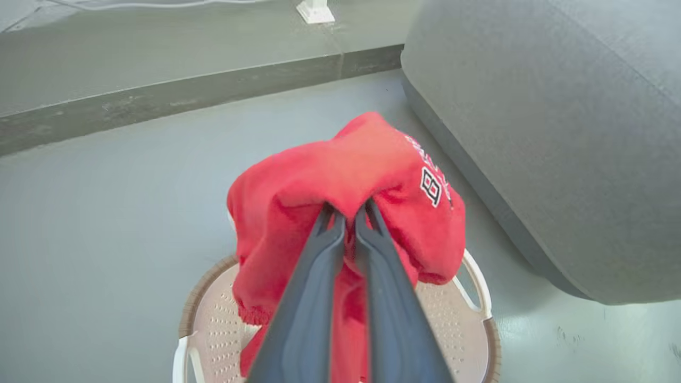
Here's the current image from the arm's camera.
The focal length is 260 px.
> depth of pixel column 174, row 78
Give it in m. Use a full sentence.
The camera depth at pixel column 174, row 78 is 0.44 metres.
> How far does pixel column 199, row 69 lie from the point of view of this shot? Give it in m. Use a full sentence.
The camera is separated from pixel column 199, row 69 by 0.46 metres.
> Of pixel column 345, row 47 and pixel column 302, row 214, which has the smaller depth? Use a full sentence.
In this photo, of pixel column 345, row 47 and pixel column 302, row 214, the one closer to the camera is pixel column 302, row 214.
